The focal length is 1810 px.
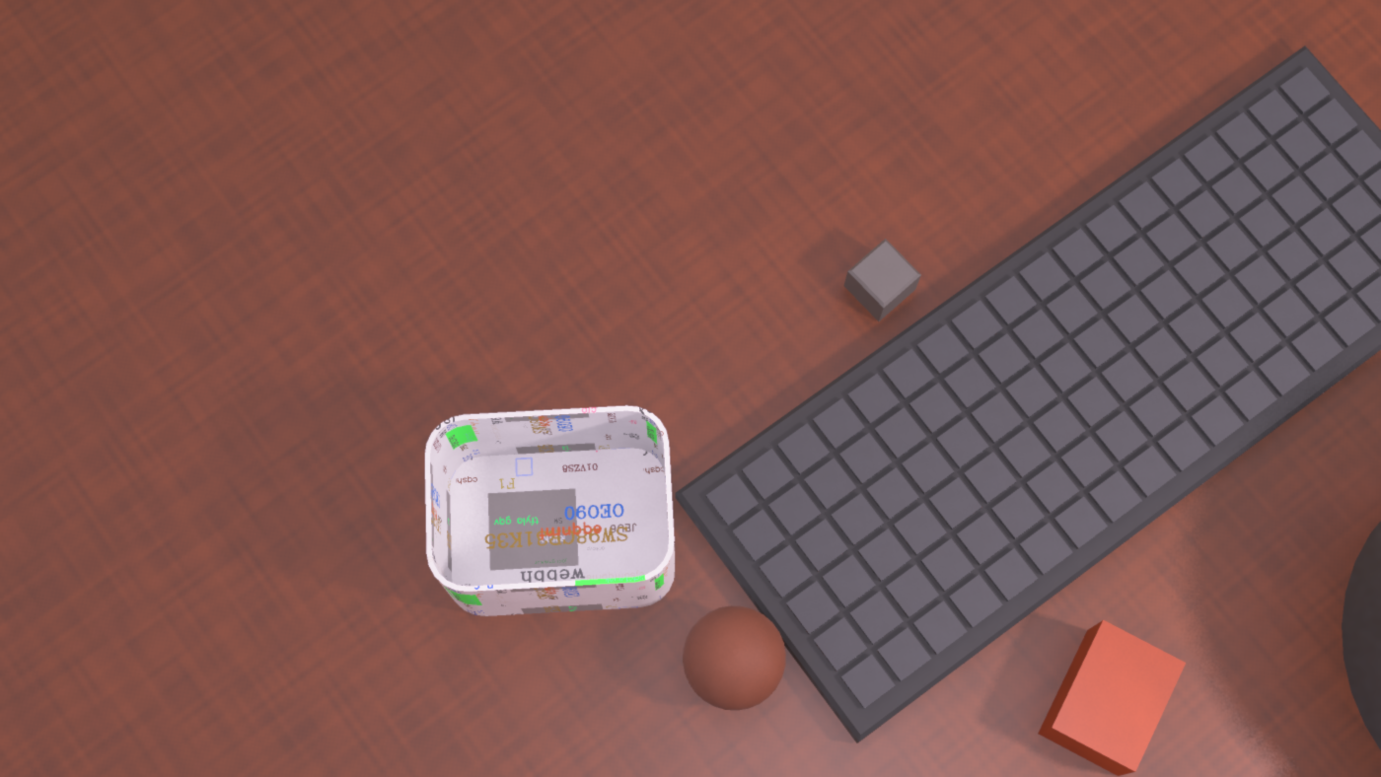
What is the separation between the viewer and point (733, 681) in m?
0.73

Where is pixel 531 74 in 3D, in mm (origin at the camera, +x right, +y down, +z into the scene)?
(-74, -146, 841)

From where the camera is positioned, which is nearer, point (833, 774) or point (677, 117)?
point (833, 774)

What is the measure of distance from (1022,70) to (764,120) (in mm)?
123

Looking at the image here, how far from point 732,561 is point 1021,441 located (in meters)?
0.14

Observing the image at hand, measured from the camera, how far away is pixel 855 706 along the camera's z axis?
0.75 m

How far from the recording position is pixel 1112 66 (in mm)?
843

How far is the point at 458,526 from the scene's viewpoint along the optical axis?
78.1cm

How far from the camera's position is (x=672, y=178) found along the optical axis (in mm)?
828

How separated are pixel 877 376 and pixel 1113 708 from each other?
170 mm

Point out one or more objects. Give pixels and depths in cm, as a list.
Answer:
- cube (882, 280): 79.1 cm
- bin (550, 510): 78.3 cm

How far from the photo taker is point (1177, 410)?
0.78 meters

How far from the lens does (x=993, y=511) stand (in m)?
0.77

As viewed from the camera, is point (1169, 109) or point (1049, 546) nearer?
point (1049, 546)

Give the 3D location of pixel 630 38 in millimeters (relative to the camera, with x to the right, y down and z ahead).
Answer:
(-28, -163, 846)

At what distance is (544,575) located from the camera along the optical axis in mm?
776

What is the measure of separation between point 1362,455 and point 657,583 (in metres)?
0.32

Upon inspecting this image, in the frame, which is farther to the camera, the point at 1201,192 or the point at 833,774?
the point at 1201,192
